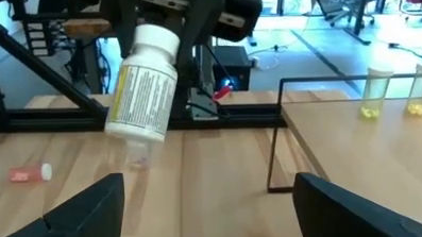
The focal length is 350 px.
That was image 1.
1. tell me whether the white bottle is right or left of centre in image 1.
left
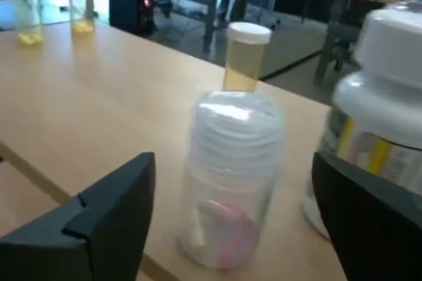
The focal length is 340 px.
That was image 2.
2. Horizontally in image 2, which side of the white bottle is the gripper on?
left
